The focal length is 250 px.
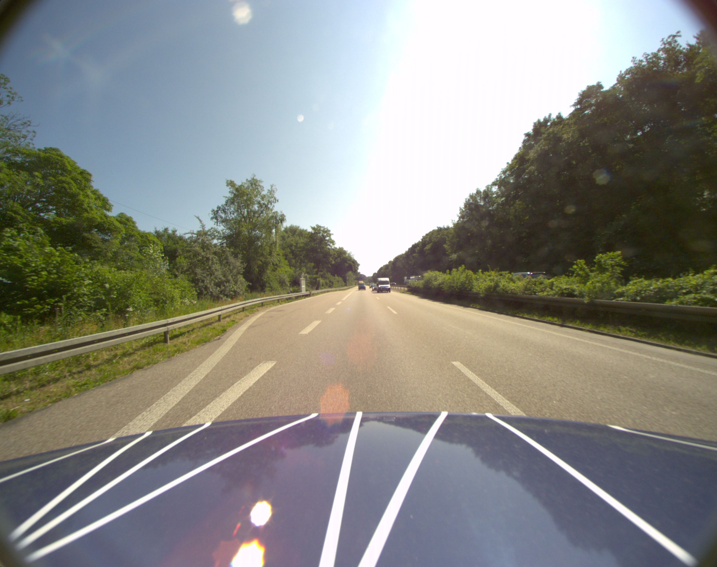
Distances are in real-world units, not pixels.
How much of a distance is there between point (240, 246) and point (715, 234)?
35688 millimetres

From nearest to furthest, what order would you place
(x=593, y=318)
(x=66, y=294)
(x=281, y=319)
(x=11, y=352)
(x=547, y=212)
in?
(x=11, y=352) < (x=66, y=294) < (x=593, y=318) < (x=281, y=319) < (x=547, y=212)

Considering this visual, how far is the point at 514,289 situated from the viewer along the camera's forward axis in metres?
11.5

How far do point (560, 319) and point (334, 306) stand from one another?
13.5 metres

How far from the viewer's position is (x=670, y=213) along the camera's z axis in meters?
19.8

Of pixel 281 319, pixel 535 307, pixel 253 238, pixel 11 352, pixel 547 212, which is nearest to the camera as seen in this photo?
pixel 11 352

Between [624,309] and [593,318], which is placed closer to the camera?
[624,309]

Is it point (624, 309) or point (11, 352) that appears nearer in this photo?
point (11, 352)

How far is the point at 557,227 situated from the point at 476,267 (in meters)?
22.7

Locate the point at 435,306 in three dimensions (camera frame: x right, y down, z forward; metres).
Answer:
(4.95, 1.30, 16.56)

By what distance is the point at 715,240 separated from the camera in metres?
16.6

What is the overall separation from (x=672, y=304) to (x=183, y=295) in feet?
59.0

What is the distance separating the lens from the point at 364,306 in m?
17.9

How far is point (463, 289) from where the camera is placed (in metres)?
16.9

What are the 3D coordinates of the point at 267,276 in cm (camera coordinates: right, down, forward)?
(-944, -105, 2576)

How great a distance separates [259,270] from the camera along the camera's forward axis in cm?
2420

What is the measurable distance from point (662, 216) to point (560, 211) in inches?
585

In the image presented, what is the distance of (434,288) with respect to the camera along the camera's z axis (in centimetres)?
2245

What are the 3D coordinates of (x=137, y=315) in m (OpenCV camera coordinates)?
(-7.19, 0.94, 8.12)

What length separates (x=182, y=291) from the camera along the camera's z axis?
1257 centimetres

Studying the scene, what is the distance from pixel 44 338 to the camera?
17.2 ft

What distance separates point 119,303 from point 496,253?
51.9 metres

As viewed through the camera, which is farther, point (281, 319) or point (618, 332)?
point (281, 319)
